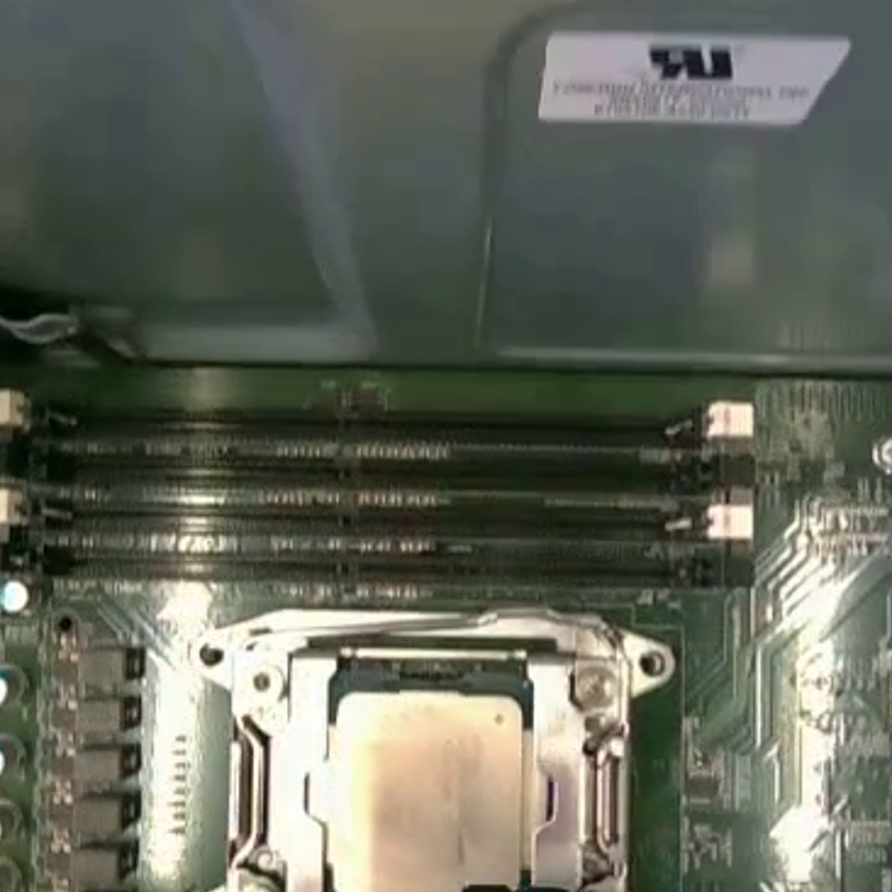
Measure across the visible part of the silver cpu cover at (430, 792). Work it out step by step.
Real span: about 8.2 cm
Edge pixels: (232, 792), (627, 792)
Apparent span = 627 - 232 = 395 px
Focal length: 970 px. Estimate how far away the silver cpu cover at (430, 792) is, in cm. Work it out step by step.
Distance from the camera = focal length * real span / apparent span = 970 * 8.2 / 395 = 20.1 cm
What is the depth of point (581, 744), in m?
0.200
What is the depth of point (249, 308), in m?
0.190
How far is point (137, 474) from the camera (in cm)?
20.8
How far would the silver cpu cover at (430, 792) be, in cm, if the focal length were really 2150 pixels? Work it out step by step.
Distance from the camera = focal length * real span / apparent span = 2150 * 8.2 / 395 = 44.6 cm
